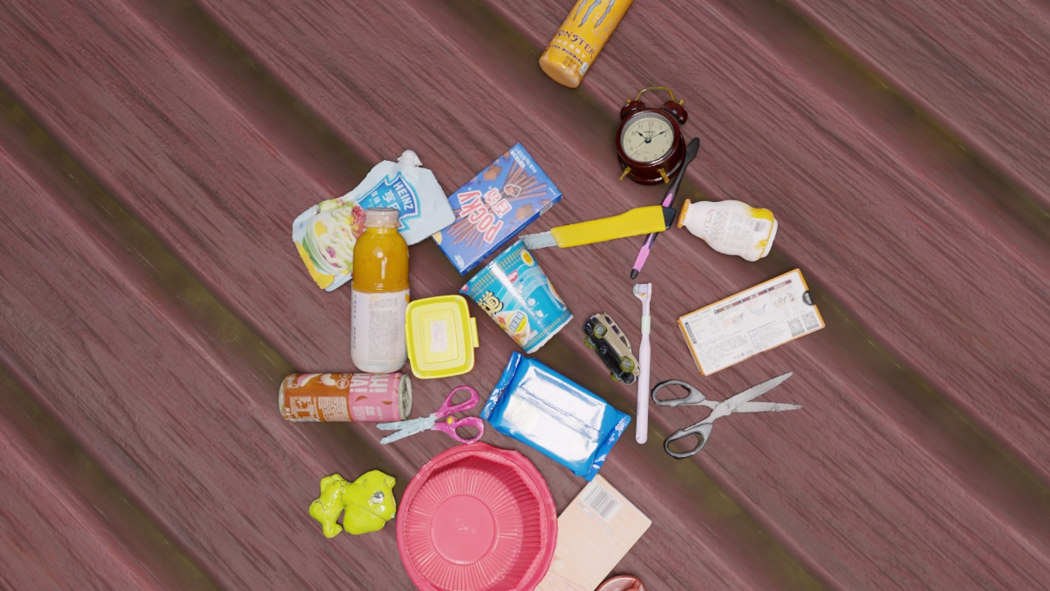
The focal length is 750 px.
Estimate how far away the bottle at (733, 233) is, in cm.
88.0
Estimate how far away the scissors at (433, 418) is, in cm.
90.5
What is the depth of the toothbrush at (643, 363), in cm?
89.1
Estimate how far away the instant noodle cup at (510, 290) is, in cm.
87.8
